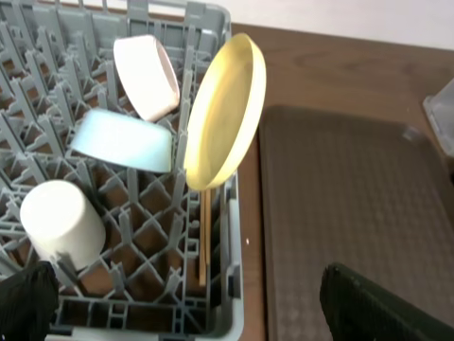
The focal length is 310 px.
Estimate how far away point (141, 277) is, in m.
0.353
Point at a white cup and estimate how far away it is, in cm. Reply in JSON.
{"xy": [61, 219], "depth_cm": 27.4}
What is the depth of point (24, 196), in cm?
38.3
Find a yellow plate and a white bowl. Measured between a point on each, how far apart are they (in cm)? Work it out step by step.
Yellow plate: pixel (228, 103), depth ~ 38.4 cm
White bowl: pixel (119, 138), depth ~ 31.1 cm
Gap in the image plane ~ 13.0 cm
Depth gap = 38.4 - 31.1 = 7.3 cm
Straight-line distance = sqrt(gap in the image plane**2 + depth gap**2) = sqrt(13.0**2 + 7.3**2) = 14.9 cm
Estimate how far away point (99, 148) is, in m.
0.310
